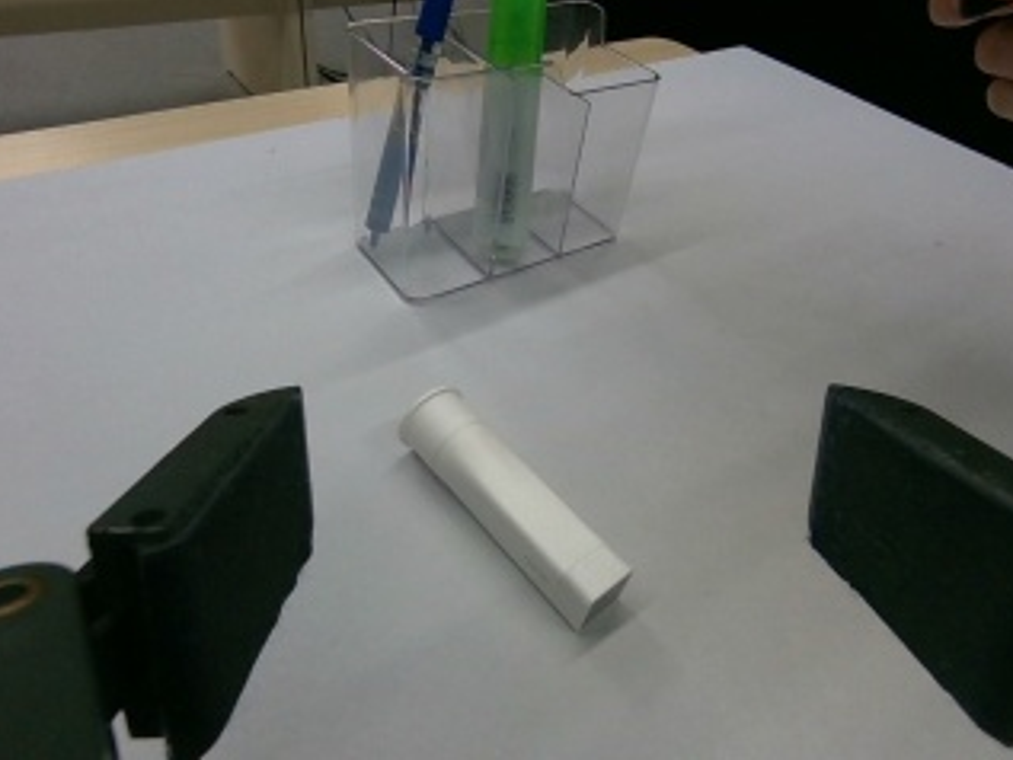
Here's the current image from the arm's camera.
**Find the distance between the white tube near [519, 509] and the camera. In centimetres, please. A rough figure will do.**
roughly 21 centimetres

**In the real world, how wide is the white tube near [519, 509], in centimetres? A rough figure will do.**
roughly 2 centimetres

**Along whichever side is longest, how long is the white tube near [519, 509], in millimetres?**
roughly 89 millimetres

